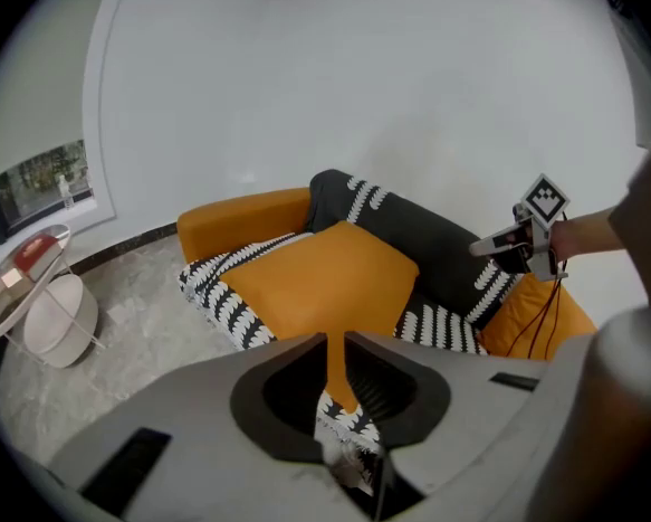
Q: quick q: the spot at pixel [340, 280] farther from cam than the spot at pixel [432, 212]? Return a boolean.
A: False
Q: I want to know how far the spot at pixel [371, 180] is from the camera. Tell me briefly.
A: Somewhere near 66.3 centimeters.
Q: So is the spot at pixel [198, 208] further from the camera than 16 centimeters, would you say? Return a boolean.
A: True
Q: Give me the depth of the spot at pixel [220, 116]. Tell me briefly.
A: The camera is 73.6 centimeters from the spot at pixel [220, 116].
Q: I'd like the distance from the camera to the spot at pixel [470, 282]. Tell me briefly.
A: 51.4 centimeters or so.
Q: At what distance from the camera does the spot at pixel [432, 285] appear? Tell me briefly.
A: The camera is 58.9 centimeters from the spot at pixel [432, 285].
